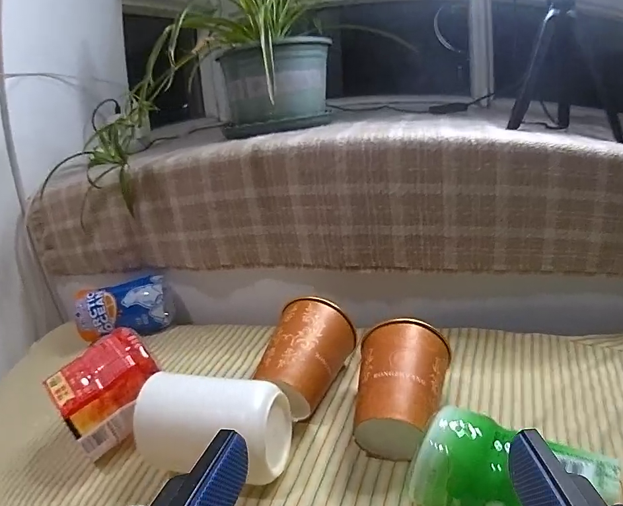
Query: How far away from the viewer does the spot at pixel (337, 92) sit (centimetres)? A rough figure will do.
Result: Roughly 110 centimetres
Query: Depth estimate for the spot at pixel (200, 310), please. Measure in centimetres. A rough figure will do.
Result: Roughly 49 centimetres
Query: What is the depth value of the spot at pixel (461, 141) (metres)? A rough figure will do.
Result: Roughly 0.33 metres
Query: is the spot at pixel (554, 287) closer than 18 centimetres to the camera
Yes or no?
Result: No
